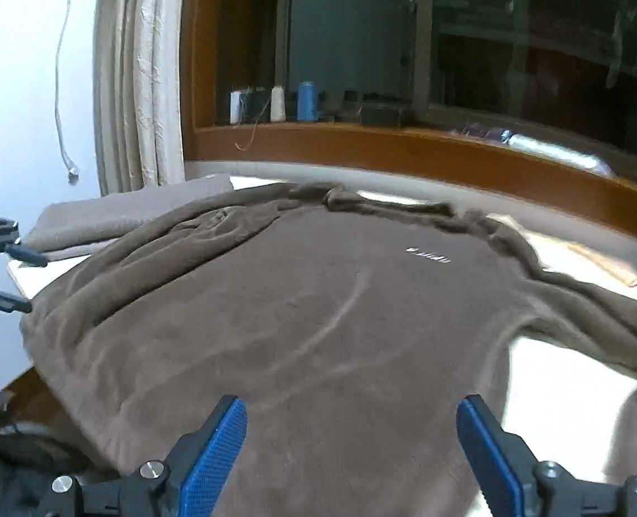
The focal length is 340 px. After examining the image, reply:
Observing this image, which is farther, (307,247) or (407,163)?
(407,163)

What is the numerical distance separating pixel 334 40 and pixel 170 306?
86.3 centimetres

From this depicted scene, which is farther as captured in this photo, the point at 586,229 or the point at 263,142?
the point at 263,142

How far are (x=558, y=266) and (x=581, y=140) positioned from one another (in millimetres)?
353

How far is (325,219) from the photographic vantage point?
1.883 feet

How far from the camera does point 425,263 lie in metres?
0.429

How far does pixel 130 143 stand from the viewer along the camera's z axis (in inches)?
42.23

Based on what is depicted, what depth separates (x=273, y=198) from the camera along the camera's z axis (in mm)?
622

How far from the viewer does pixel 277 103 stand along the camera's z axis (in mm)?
929

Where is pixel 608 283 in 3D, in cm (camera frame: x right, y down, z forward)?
(47.4, 2.3, 41.6)

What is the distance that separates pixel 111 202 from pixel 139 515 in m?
0.635

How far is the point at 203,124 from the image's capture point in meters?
1.089

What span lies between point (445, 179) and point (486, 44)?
0.364 m

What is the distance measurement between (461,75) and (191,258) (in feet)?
2.335

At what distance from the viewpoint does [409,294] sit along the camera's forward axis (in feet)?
1.200

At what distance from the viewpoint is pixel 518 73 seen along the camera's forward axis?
23.89 inches

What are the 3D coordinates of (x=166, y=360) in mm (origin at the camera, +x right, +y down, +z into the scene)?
(-137, 85, 274)

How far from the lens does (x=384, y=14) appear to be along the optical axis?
735mm

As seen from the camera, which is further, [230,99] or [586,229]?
[230,99]

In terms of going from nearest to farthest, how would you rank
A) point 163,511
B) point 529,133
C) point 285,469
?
point 163,511 < point 285,469 < point 529,133

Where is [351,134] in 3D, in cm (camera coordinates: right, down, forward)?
(7.4, -30.7, 80.4)

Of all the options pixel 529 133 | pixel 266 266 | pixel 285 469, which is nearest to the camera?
pixel 285 469

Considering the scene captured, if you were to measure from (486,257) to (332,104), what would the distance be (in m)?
0.672
